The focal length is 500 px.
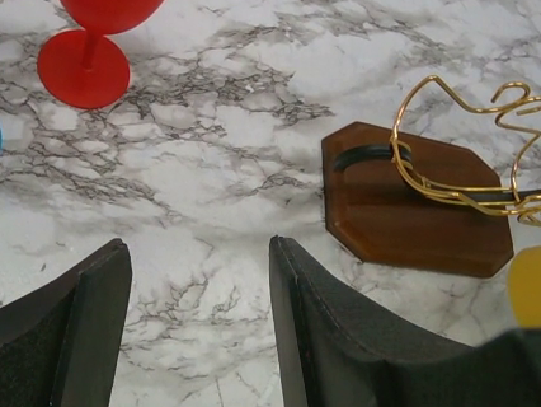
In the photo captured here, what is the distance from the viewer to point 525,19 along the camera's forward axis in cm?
71.0

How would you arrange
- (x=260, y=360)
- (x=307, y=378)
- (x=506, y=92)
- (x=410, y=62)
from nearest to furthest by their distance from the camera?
(x=307, y=378), (x=260, y=360), (x=410, y=62), (x=506, y=92)

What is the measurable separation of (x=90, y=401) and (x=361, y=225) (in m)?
0.366

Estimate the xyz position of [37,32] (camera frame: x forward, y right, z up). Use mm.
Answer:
(386, -191, 140)

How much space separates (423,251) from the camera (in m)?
0.469

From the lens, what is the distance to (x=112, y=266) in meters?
0.120

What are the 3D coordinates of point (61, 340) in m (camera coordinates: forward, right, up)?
(0.081, -0.035, -0.023)

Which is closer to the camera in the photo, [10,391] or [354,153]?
[10,391]

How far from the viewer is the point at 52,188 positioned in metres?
0.353

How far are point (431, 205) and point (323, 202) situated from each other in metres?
0.111

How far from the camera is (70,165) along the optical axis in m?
0.364

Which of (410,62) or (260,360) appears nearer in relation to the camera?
(260,360)

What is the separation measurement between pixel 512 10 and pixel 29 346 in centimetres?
78.8

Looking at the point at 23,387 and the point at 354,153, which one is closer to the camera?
the point at 23,387

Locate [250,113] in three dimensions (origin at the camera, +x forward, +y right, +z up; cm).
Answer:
(45.3, -1.9, 8.2)

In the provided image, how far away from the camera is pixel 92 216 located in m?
0.359

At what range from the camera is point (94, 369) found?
0.103m

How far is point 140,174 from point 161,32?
14.3 centimetres

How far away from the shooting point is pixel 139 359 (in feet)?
1.126

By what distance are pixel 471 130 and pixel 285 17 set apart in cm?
24.7

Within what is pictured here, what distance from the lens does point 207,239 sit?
1.296 ft

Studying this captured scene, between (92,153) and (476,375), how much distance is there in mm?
372

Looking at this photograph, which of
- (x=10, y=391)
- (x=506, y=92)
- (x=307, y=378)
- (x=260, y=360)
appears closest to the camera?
(x=10, y=391)
